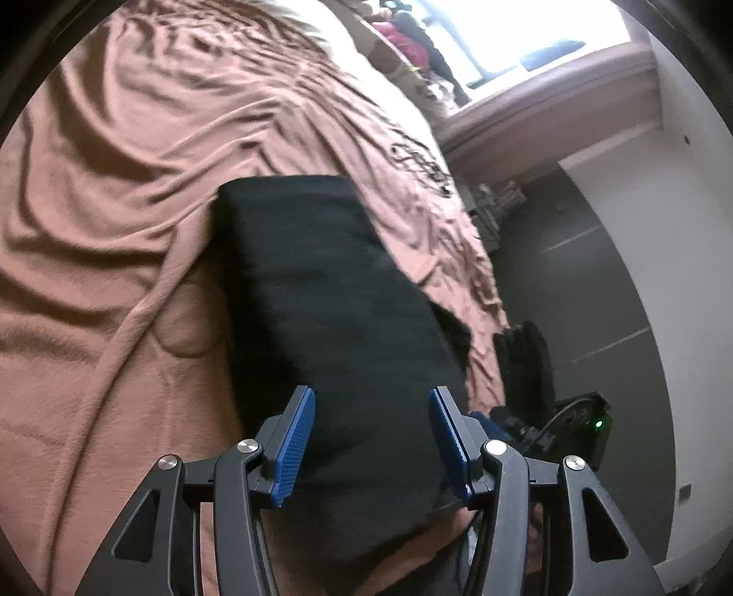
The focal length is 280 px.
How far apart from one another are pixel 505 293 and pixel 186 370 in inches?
71.61

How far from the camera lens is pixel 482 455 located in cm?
7.4

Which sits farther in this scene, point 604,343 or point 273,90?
point 604,343

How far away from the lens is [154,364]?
0.134 m

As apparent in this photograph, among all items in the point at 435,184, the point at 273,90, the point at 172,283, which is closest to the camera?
the point at 172,283

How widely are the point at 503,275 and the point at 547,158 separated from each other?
0.918 metres

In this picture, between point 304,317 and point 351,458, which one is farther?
point 304,317

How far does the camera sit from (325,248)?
21.5 cm

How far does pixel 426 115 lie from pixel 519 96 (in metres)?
0.566

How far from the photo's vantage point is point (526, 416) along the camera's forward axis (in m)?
0.548

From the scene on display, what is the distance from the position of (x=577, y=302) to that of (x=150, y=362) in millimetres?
1837

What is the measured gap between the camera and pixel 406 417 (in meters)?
0.181

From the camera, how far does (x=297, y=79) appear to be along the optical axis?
1.290 feet

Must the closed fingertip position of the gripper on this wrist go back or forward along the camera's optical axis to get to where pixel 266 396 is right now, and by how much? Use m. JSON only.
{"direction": "forward", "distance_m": 0.023}

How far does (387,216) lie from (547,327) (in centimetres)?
145.9

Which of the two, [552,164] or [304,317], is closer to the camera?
[304,317]

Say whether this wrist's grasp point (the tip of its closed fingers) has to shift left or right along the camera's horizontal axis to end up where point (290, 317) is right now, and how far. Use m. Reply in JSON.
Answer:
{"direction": "left", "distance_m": 0.048}

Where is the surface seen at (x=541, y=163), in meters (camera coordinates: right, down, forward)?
(1.180, -1.052, 1.460)

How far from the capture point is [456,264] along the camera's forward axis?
602 mm

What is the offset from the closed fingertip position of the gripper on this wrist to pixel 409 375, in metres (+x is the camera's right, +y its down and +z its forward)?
(0.030, 0.008, 0.072)

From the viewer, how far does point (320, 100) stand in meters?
0.414

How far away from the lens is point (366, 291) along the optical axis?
8.70 inches

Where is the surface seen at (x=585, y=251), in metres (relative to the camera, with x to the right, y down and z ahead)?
(1.354, -0.411, 1.347)

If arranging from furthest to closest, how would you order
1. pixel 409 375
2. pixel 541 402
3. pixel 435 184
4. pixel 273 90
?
1. pixel 435 184
2. pixel 541 402
3. pixel 273 90
4. pixel 409 375

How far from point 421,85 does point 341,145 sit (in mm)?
1271

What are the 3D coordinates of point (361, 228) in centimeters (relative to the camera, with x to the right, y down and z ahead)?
(-0.8, -8.5, 26.2)

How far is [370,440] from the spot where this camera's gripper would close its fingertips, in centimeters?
5.0
